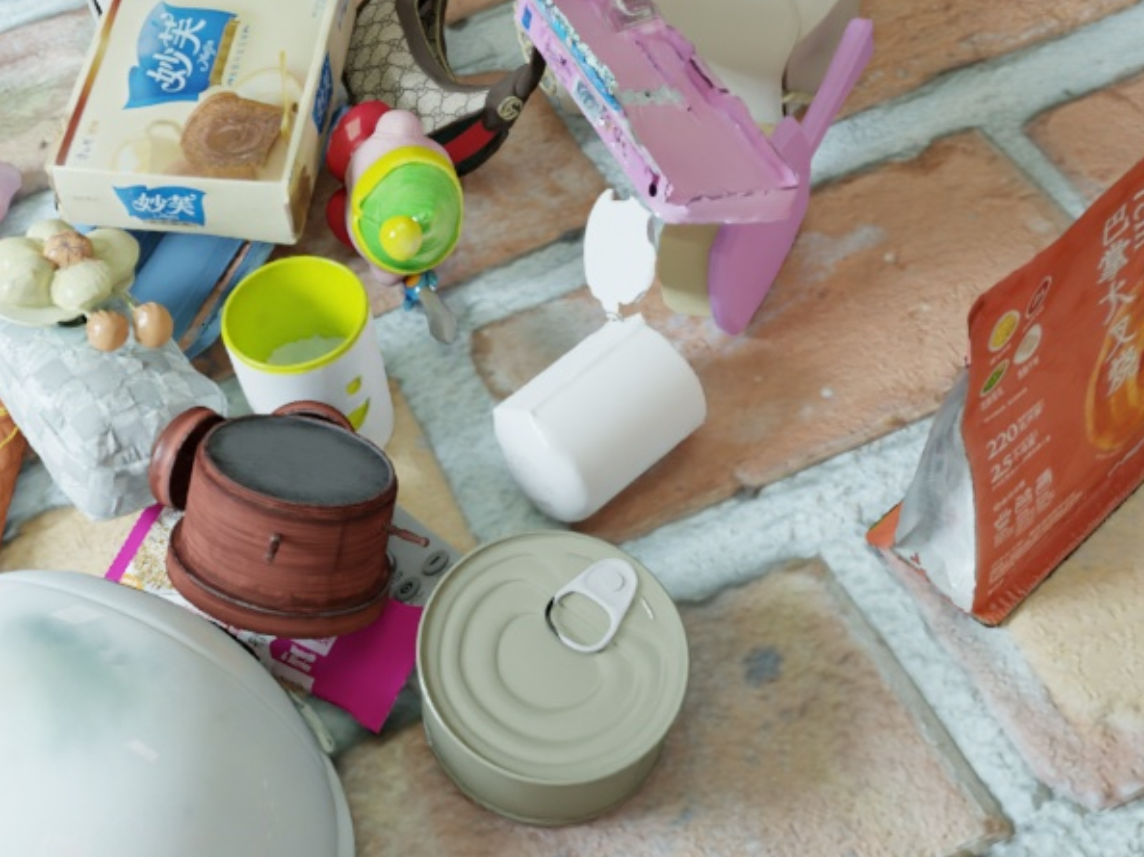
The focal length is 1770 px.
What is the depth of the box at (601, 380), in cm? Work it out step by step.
Endpoints: (652, 217), (520, 485)
Real size ≈ 16.2 cm
Size in the image = √((652 - 520)² + (485 - 217)²) = 299 px
Distance from the camera = focal length × real size / size in the image = 1770 × 16.2 / 299 = 95.9 cm
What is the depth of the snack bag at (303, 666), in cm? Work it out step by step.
Endpoints: (140, 514), (413, 672)
Real size ≈ 17.0 cm
Size in the image = √((413 - 140)² + (672 - 514)²) = 315 px
Distance from the camera = focal length × real size / size in the image = 1770 × 17.0 / 315 = 95.5 cm
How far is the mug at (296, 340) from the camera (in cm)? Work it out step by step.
Endpoints: (249, 274), (384, 450)
Real size ≈ 12.6 cm
Size in the image = √((384 - 249)² + (450 - 274)²) = 222 px
Distance from the camera = focal length × real size / size in the image = 1770 × 12.6 / 222 = 100.5 cm
